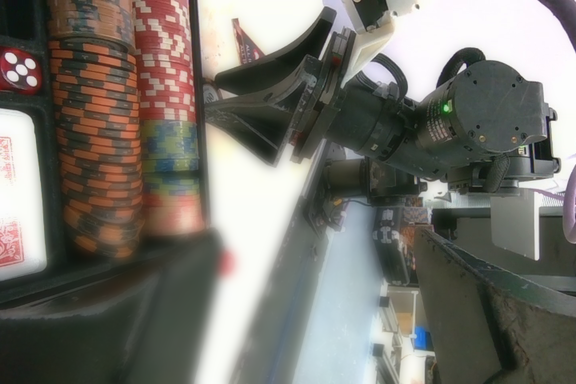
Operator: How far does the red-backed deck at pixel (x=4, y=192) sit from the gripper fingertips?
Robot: roughly 12.9 cm
